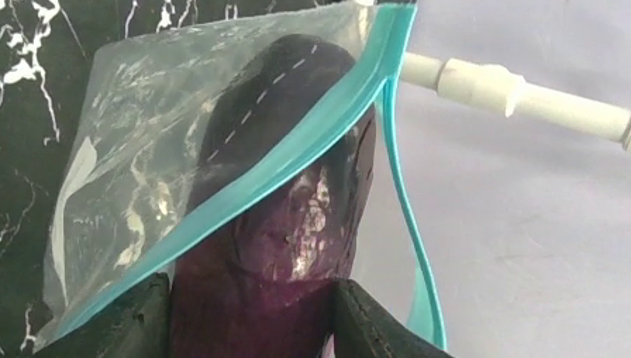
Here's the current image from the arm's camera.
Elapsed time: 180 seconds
(1) Judging by depth only, is point (x=328, y=227) nearer to the viewer than point (x=583, y=261)? (yes/no)
Solution: Yes
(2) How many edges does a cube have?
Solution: Twelve edges
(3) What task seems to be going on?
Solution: Bagging or unbagging a purple item
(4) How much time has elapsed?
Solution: 180 seconds
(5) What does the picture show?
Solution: A gripper holds a dark purple, eggplant-like object at the opening of a clear zip bag.
(6) Point (x=345, y=186) vs point (x=533, y=54): is the first one nearer the camera? (yes/no)
Solution: Yes
(7) Which one is deeper in the image, the light-blue zipper at (x=292, y=158) or point (x=448, y=303)?
Solution: Point (x=448, y=303)
(8) Depth to the purple eggplant at (x=271, y=258), please. Give it in inches. No need to be exact.
Solution: 5 inches
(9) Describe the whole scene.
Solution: A shiny dark purple object is partly inside a clear plastic bag with a teal zip edge, with dark gripper fingers at the bottom of the view. Behind it are a black surface with white marble-like veins on the left and a pale grey surface on the right. A whitish tube-like piece extends across the upper right.
